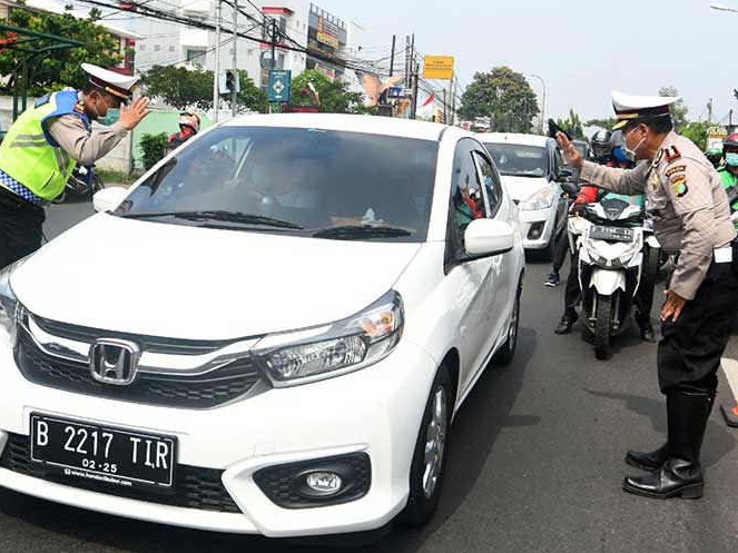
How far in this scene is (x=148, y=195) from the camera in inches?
168

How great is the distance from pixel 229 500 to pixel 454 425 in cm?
215

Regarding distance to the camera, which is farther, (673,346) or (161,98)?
(161,98)

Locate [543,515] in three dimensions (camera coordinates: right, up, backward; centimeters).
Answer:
(73, -99, -377)

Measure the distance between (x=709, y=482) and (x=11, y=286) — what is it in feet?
10.8

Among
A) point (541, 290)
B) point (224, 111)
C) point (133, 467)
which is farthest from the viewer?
point (224, 111)

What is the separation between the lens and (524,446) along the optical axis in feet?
15.2

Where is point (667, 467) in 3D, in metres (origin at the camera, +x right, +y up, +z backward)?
(1.37, -0.88, -4.16)

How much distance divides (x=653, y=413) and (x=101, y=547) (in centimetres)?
352

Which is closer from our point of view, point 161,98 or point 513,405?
point 513,405

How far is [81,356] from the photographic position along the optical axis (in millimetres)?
2915

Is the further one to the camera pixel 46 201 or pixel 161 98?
pixel 161 98

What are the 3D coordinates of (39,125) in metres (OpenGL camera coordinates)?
(-1.71, 0.78, -4.65)

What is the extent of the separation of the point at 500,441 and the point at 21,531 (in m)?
2.40

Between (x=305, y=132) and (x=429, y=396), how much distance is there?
6.02ft

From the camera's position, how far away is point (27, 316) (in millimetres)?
3088

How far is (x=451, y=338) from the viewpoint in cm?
361

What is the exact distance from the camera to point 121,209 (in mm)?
4169

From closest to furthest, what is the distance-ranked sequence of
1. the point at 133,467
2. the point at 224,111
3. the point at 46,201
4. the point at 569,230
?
the point at 133,467 → the point at 46,201 → the point at 569,230 → the point at 224,111

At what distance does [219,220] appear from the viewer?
3.93 m

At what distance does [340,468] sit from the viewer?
2.92m

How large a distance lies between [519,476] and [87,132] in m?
2.77

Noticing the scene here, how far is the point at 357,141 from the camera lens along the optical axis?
4480mm
